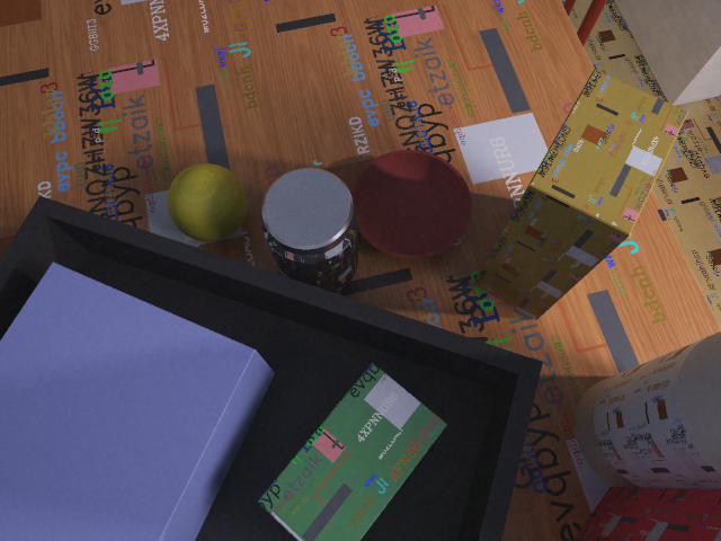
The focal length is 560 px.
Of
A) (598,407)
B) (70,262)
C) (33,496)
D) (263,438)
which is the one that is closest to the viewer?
(33,496)

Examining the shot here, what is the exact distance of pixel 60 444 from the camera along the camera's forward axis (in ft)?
1.151

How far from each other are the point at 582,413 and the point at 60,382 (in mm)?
378

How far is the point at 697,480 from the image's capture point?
312mm

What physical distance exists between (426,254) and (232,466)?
231 mm

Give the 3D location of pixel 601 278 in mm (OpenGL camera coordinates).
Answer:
(211, -7, -489)

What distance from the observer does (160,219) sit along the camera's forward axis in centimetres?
51.0

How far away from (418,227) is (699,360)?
0.853ft

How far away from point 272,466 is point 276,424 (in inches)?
1.24

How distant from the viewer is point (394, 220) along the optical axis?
505mm

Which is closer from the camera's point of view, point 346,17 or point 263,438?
point 263,438

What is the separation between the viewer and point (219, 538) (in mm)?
414

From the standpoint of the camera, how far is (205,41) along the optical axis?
1.912 feet

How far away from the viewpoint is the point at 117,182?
524 mm

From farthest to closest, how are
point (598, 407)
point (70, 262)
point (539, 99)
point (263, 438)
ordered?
point (539, 99), point (70, 262), point (263, 438), point (598, 407)

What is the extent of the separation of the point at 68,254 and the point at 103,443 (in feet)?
0.623

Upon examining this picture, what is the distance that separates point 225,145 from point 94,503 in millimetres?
331

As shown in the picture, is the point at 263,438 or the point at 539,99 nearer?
the point at 263,438

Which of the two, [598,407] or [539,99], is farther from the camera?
[539,99]

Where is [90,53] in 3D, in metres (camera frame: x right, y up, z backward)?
(-0.280, 0.225, -0.577)

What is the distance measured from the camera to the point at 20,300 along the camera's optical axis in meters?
0.431

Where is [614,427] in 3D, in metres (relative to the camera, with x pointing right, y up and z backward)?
(0.171, -0.106, -0.374)

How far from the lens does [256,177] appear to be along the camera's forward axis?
525mm
